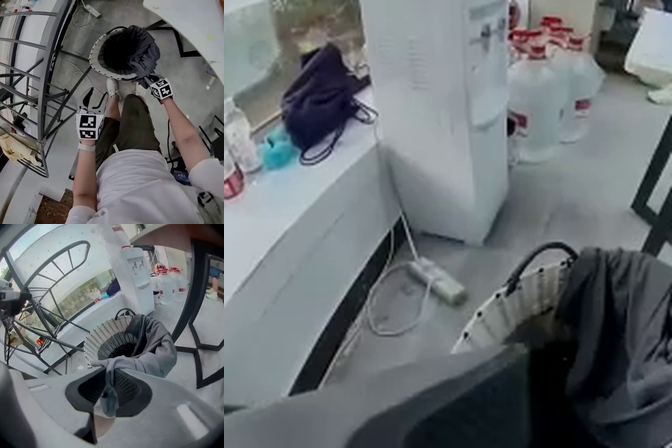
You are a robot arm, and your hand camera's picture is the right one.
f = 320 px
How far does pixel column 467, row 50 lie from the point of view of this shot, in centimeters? 70.6 centimeters.
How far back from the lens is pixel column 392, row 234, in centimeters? 115.1 centimeters.
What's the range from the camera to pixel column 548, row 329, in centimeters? 66.2 centimeters.
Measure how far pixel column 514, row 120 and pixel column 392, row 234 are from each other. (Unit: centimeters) 65.1 centimeters.
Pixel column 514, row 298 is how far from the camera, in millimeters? 559 millimeters.
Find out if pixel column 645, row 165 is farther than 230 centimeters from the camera No.
